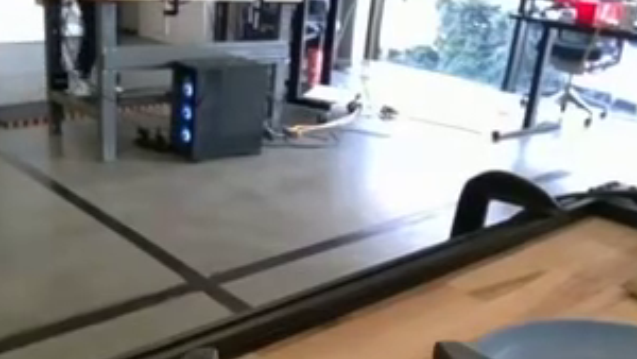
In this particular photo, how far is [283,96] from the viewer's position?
151.22 inches

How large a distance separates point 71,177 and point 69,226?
1.839ft

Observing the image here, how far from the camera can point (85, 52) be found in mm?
3355

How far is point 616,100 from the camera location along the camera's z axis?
436.1 cm

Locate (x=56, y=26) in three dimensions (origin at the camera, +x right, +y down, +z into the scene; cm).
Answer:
(-128.9, -74.5, 336.1)

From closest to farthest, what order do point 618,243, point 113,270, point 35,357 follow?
point 618,243
point 35,357
point 113,270

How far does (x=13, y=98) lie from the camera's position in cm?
407.0

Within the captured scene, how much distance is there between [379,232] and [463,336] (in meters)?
2.271

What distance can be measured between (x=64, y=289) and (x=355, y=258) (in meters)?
1.025

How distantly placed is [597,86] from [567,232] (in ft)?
13.099

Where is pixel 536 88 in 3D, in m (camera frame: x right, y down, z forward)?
(1.321, -0.545, 4.435)

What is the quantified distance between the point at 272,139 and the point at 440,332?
3375 mm

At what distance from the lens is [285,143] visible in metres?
3.799

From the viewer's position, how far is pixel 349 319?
495mm

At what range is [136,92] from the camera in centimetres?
351.3

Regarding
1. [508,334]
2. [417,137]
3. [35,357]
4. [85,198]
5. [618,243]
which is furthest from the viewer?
[417,137]

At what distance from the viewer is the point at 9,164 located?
3.101 metres

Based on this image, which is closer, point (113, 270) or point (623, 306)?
point (623, 306)

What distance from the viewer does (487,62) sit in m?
4.834

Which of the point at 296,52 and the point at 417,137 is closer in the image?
the point at 296,52

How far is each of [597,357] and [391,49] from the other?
4.884m

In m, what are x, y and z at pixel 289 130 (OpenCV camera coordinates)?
(-0.164, -0.253, 3.745)
